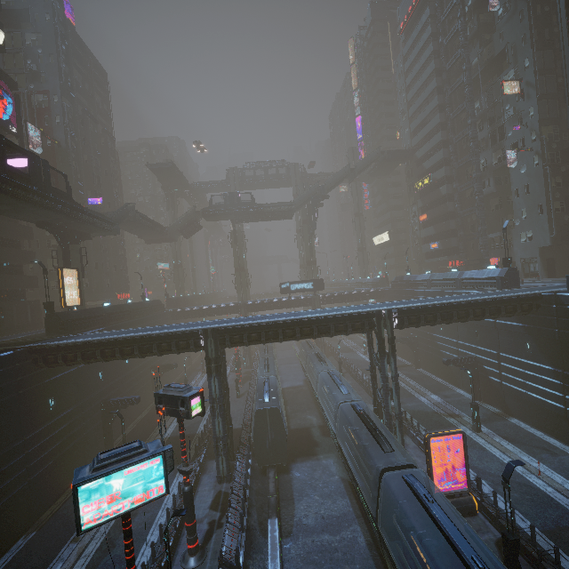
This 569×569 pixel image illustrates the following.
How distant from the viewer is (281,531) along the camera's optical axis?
18.2 meters

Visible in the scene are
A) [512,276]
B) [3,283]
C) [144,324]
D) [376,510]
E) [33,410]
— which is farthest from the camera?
[144,324]

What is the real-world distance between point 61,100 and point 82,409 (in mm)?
44152

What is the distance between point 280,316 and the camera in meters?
23.0

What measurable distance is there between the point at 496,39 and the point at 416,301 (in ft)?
138

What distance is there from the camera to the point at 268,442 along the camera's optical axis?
23.3 metres

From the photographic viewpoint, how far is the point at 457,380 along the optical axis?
34.8 meters

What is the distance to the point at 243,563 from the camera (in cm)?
1527

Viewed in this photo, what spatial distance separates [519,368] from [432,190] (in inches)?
1439

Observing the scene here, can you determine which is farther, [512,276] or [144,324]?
[144,324]

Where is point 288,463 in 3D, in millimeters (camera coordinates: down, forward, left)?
(15762, 25031, -352)

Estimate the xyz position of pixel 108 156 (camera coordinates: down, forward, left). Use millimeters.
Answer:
(-24215, 53625, 33264)

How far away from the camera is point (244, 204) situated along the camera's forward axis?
55.3m

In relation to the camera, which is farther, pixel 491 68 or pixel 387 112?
pixel 387 112

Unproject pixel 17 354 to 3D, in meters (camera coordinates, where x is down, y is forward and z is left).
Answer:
(4.76, 19.42, 18.24)

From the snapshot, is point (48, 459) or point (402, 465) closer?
point (402, 465)

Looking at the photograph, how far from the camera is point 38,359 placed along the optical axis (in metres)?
20.3

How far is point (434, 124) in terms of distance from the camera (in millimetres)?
49125

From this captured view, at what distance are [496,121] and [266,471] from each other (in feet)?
173

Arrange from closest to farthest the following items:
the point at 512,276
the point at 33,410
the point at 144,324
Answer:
the point at 33,410 → the point at 512,276 → the point at 144,324

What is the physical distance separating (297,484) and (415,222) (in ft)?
181

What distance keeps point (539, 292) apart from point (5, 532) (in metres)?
39.8

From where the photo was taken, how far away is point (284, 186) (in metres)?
77.6
